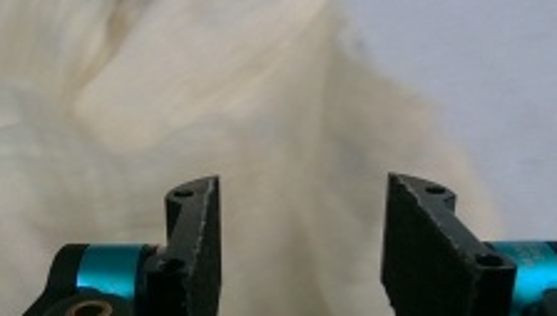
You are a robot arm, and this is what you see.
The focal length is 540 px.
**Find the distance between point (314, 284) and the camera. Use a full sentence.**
The z-distance from the camera to point (314, 284) is 148 mm.

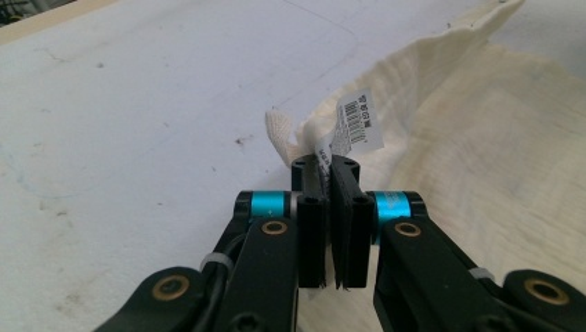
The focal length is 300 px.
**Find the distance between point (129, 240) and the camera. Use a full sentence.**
The z-distance from the camera to point (129, 240) is 169 mm.

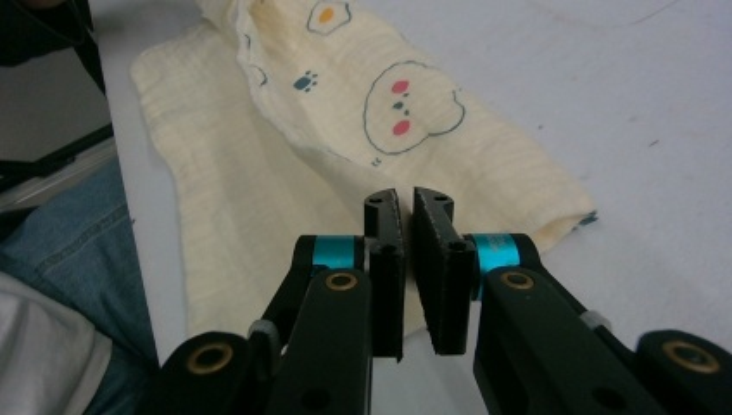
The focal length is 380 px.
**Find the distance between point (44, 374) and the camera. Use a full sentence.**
The z-distance from the camera to point (44, 374) is 250 mm.

